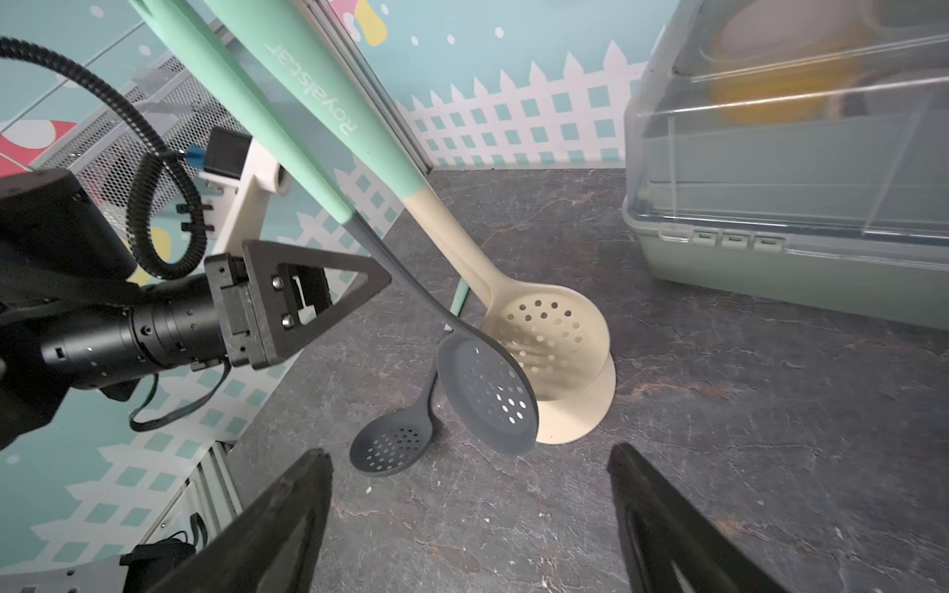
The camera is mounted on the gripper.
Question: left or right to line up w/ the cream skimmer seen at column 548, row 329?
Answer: With respect to the fingers, the cream skimmer seen at column 548, row 329 is located on the right.

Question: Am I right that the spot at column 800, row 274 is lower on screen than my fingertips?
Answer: No.

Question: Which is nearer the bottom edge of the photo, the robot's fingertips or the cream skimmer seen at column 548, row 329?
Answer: The robot's fingertips are closer to the bottom edge than the cream skimmer seen at column 548, row 329.

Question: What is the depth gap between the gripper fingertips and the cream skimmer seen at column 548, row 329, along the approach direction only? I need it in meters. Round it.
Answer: Moving straight along its axis, the tool tip reaches the level of the cream skimmer seen at column 548, row 329 after 0.17 m.

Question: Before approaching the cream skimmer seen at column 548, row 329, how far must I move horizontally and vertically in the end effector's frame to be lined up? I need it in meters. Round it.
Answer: The alignment correction needed for the cream skimmer seen at column 548, row 329 in the tool frame is 0.06 m to the right and 0.06 m down.

